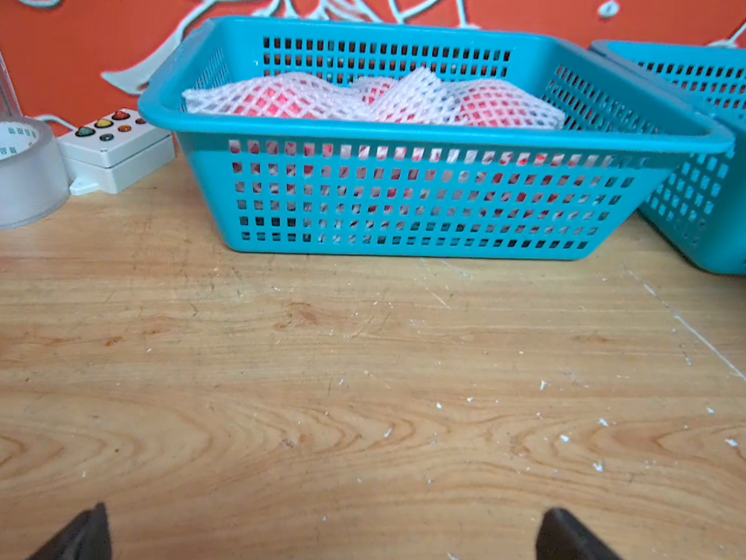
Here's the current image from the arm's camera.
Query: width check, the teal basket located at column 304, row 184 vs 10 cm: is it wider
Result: Yes.
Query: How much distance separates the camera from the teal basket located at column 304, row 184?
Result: 26.8 cm.
